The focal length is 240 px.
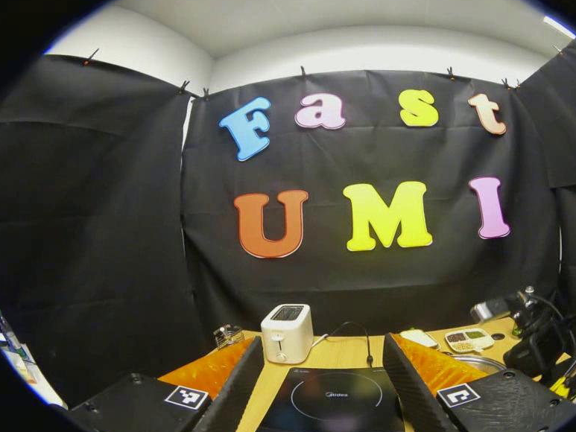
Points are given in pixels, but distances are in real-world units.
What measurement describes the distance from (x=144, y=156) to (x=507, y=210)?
5.039 feet

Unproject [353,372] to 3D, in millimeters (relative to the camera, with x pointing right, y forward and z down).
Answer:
(144, 446, 430)

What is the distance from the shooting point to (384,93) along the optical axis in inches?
35.64

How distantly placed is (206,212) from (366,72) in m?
1.071

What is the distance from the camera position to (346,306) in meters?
0.834

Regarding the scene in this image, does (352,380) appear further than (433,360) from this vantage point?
Yes

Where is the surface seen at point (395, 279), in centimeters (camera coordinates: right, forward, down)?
(40.0, 80.0, 27.0)

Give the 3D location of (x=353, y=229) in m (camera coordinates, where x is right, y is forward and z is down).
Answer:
(0.248, 0.877, 0.058)

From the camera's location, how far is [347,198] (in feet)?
2.941

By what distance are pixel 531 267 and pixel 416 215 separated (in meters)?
0.596

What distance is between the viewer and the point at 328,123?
3.124 ft

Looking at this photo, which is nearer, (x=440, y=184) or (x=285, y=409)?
(x=285, y=409)

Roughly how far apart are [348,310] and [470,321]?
0.541 meters

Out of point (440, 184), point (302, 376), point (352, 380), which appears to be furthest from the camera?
point (440, 184)

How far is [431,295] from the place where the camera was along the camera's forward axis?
74.5cm

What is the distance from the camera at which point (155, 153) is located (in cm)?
90.1

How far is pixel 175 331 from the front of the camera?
824mm

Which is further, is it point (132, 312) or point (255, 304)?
point (255, 304)

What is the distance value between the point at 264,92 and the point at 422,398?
1288 millimetres

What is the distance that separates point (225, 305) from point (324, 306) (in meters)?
0.435

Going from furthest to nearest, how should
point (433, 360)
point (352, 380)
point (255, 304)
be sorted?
point (255, 304) > point (352, 380) > point (433, 360)

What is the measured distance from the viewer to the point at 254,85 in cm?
107.9

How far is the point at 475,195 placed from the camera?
2.443 ft
